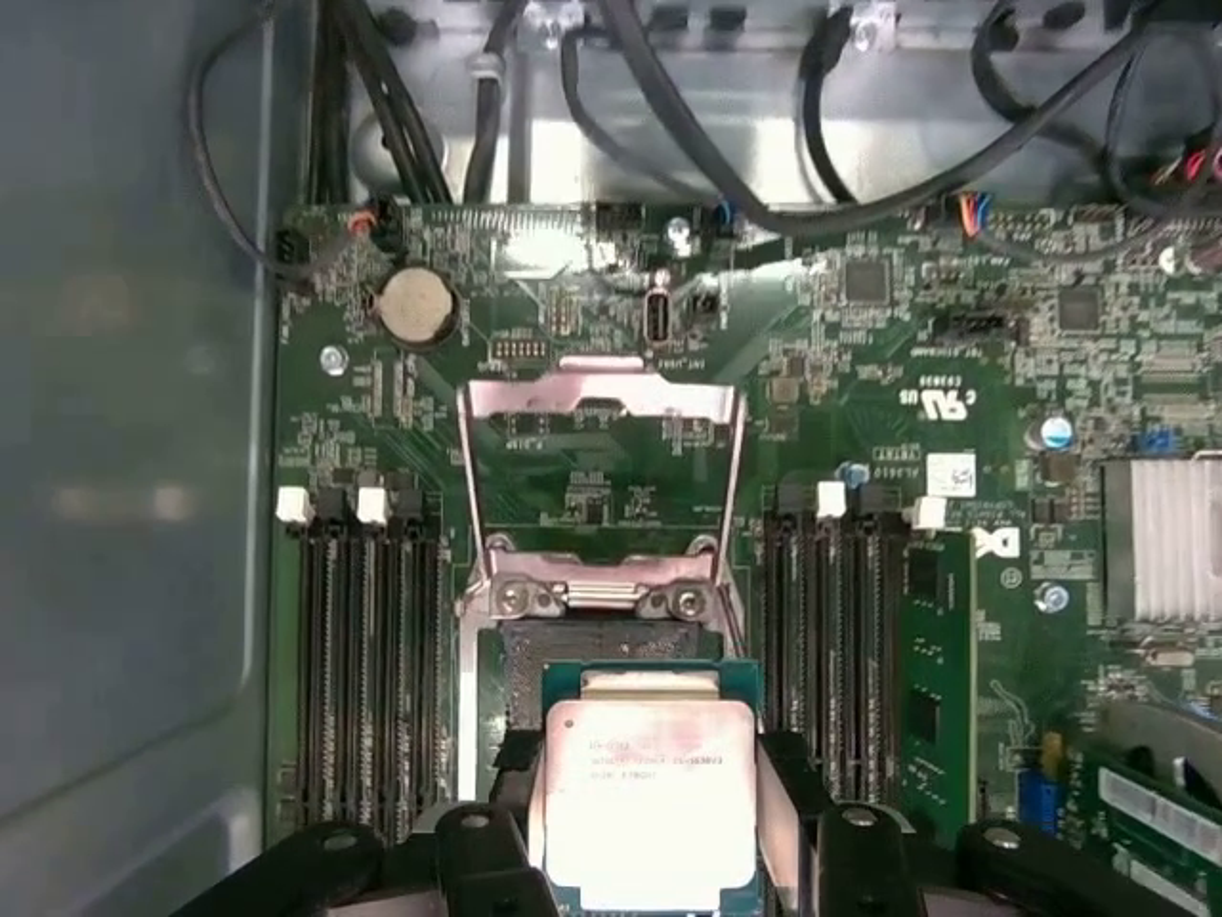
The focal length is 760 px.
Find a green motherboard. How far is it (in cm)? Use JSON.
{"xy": [936, 631], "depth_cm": 18.0}
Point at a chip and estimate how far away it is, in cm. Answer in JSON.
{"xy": [1079, 306], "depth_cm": 20.5}
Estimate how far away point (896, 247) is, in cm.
20.7
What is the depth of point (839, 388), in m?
0.21
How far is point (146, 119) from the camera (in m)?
0.15
